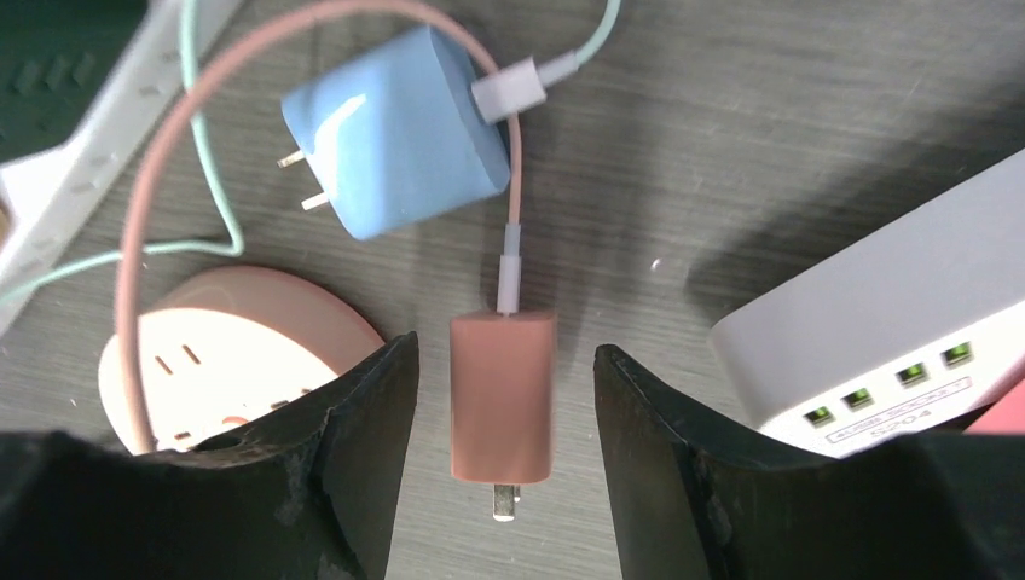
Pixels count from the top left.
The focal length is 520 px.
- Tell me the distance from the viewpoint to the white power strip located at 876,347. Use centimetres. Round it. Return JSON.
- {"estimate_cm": 12}
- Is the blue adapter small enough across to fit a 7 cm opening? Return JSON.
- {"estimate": true}
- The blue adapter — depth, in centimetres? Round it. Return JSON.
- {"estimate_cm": 13}
